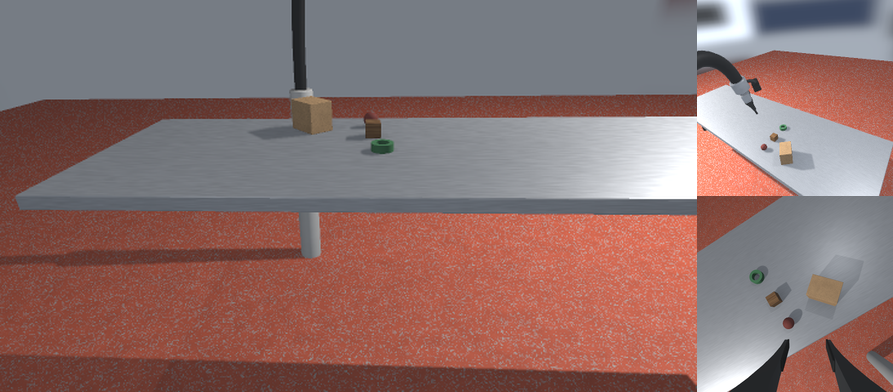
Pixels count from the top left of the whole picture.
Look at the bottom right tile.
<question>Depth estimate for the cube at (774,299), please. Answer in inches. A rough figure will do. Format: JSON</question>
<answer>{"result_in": 19}</answer>
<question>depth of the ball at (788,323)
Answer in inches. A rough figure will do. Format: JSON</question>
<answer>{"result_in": 18}</answer>
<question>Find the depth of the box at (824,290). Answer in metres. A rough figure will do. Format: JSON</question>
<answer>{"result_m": 0.40}</answer>
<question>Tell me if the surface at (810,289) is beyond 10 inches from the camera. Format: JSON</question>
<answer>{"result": true}</answer>
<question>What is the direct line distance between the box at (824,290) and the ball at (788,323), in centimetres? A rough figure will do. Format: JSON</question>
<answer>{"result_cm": 16}</answer>
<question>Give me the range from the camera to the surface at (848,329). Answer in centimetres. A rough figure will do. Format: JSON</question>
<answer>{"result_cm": 110}</answer>
